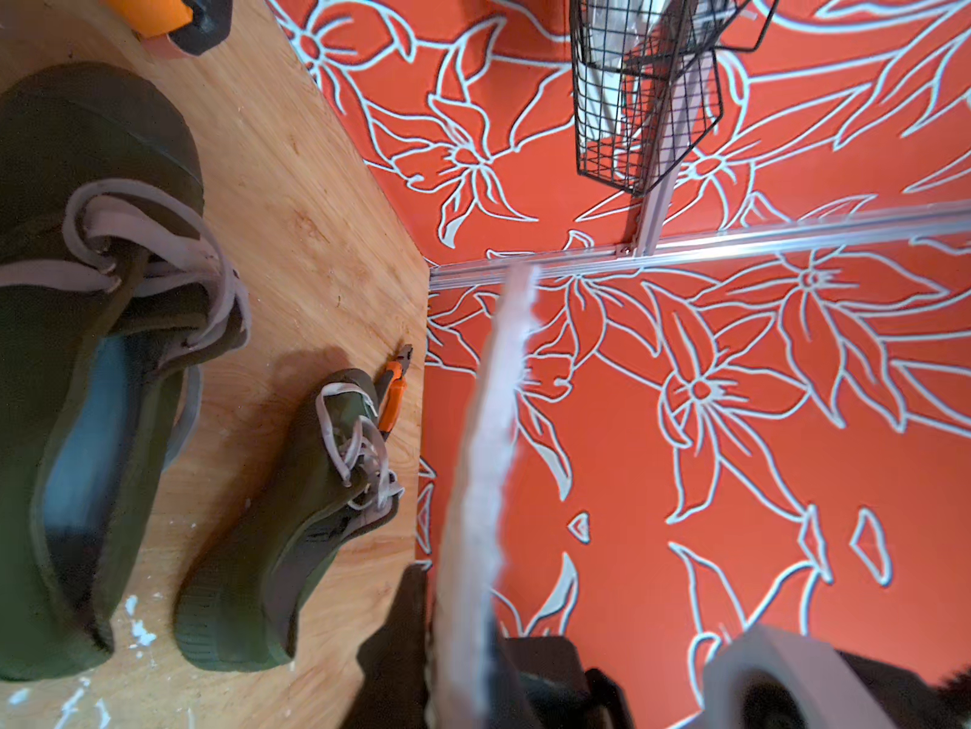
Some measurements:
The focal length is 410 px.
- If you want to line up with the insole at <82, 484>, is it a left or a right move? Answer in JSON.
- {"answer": "left"}
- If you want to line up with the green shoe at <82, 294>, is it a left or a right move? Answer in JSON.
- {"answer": "left"}
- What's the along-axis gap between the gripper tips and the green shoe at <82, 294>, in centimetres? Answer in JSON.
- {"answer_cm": 8.7}
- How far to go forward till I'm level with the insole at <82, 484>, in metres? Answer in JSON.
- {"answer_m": 0.065}
